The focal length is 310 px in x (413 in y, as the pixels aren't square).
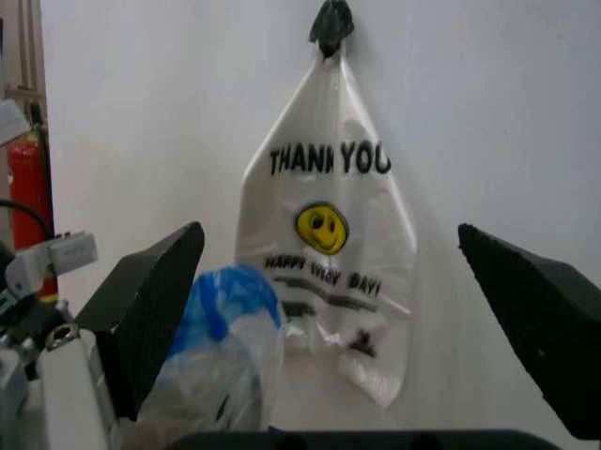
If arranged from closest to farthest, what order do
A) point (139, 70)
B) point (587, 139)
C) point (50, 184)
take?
1. point (587, 139)
2. point (139, 70)
3. point (50, 184)

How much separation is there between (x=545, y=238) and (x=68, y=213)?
102.0cm

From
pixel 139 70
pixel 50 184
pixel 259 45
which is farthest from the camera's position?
pixel 50 184

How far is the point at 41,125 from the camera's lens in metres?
0.855

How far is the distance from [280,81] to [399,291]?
0.324 metres

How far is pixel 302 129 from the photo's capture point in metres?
0.497

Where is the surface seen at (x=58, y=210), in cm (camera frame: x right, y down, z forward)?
(-64.5, -3.6, 82.2)

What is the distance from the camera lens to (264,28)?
1.737 ft

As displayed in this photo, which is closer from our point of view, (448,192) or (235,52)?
(448,192)

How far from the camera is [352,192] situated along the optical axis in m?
0.456

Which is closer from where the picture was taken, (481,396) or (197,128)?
(481,396)

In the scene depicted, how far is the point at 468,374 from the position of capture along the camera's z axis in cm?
44.9

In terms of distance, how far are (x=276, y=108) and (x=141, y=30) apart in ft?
1.151

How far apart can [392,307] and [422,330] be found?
0.273 ft

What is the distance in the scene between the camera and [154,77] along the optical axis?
64.1 cm

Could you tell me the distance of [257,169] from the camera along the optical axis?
0.458 metres

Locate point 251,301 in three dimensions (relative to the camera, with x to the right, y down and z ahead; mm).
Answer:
(-49, 59, 328)

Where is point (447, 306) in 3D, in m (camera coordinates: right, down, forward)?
(0.223, 0.087, 0.452)

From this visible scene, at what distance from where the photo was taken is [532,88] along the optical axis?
385 millimetres

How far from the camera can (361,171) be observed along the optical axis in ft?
1.459

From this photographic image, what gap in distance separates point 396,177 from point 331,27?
7.56 inches

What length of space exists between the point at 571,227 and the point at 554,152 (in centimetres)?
7.4

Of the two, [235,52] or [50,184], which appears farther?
[50,184]
